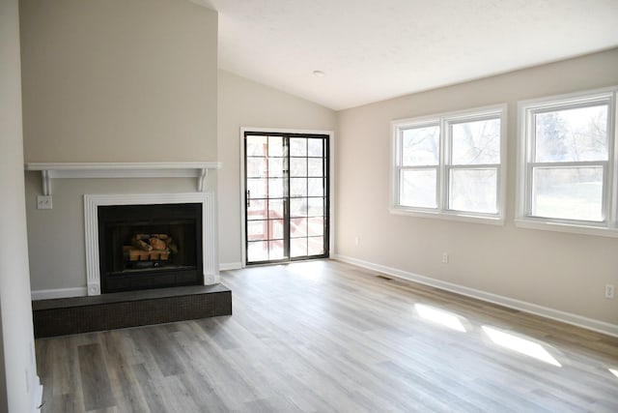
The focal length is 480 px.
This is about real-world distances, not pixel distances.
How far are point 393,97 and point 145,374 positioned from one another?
15.1 ft

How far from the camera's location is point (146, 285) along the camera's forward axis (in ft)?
15.5

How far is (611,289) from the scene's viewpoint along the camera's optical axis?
4066 mm

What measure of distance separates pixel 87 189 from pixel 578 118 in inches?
181

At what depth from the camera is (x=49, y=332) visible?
408 centimetres

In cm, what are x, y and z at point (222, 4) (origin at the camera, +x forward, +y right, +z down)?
(457, -83, -194)

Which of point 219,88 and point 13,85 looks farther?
point 219,88

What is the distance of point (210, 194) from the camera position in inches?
195

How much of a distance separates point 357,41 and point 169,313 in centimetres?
324

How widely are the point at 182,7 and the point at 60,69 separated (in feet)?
4.23

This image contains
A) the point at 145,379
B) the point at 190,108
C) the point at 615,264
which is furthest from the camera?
the point at 190,108

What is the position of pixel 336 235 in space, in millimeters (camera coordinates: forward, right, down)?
(7684, 444, 468)

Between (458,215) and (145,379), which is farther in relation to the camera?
(458,215)

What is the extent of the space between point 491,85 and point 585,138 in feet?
3.79

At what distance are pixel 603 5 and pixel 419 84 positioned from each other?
2.43m

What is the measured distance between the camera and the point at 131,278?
185 inches

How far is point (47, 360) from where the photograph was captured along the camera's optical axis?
357cm

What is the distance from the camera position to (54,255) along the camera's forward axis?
14.5 feet

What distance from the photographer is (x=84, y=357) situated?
3635 mm

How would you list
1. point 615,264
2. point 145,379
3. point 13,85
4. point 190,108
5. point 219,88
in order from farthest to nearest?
point 219,88 > point 190,108 > point 615,264 > point 145,379 > point 13,85

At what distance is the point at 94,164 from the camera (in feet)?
14.3

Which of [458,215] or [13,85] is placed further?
[458,215]

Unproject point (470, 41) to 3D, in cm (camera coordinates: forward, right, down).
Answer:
(430, 146, -149)
